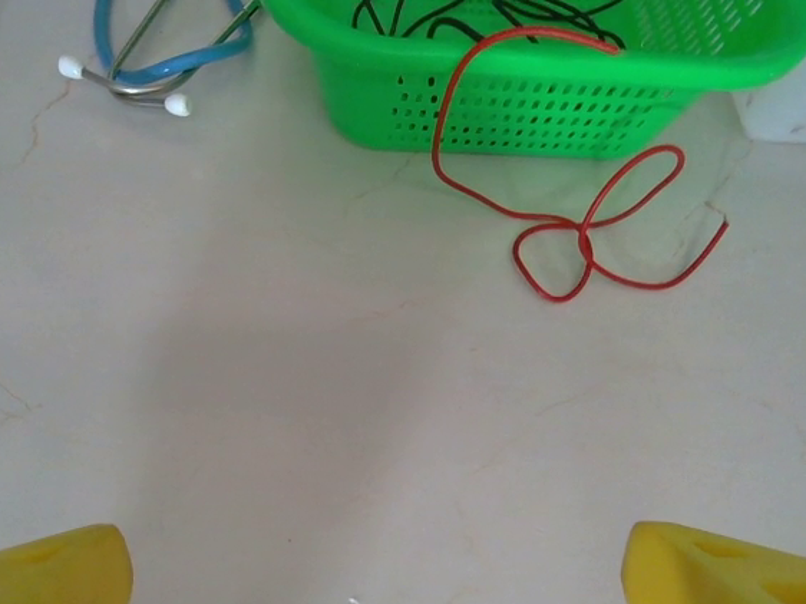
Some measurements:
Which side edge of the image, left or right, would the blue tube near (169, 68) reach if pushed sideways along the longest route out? right
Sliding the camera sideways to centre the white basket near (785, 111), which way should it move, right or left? right
